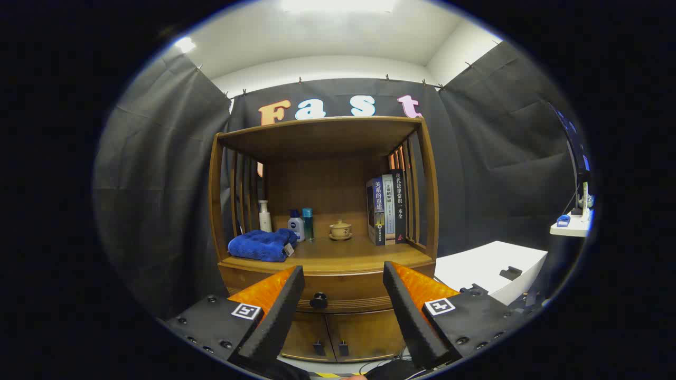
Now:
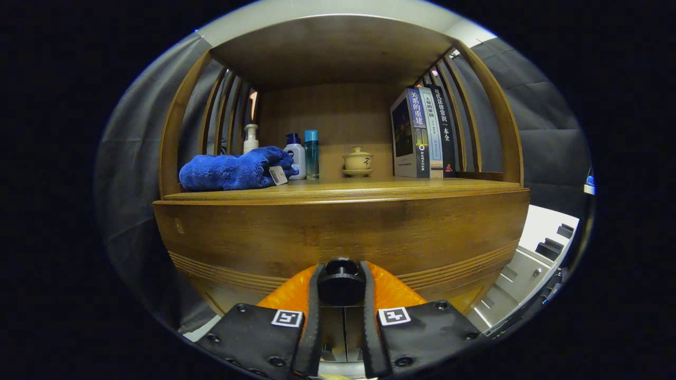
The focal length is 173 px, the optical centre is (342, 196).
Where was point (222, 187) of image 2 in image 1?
[260, 259]
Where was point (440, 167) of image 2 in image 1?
[393, 237]
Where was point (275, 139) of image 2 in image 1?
[281, 209]
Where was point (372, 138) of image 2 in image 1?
[352, 206]
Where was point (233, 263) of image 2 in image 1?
hidden
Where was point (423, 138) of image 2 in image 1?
[381, 219]
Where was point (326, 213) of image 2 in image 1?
[315, 279]
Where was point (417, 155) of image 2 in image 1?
[376, 231]
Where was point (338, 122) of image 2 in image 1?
[326, 195]
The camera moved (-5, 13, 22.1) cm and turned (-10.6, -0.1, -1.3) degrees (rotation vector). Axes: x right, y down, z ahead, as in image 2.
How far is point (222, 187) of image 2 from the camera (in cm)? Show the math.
Same point in image 1: (260, 259)
Lens distortion: too large to triangulate
Estimated depth: about 20.2 cm
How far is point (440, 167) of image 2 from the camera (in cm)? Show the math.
Same point in image 1: (393, 237)
Lens distortion: too large to triangulate
Estimated depth: about 33.0 cm
